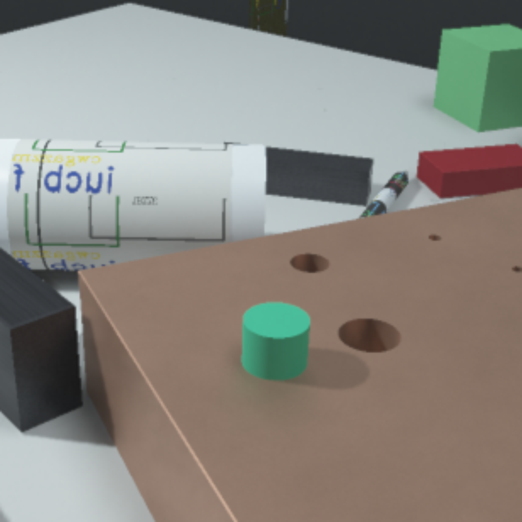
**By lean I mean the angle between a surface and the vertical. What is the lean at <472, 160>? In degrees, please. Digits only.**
89

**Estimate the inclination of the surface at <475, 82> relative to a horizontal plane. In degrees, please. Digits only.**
90

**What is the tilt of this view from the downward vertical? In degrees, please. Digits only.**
62

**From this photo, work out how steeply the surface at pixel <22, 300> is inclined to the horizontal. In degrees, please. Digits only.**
0

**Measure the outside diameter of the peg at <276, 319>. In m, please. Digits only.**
0.020

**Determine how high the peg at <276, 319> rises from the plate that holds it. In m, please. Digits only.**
0.015

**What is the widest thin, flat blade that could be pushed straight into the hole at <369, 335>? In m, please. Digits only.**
0.021

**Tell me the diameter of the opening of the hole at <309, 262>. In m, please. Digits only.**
0.015

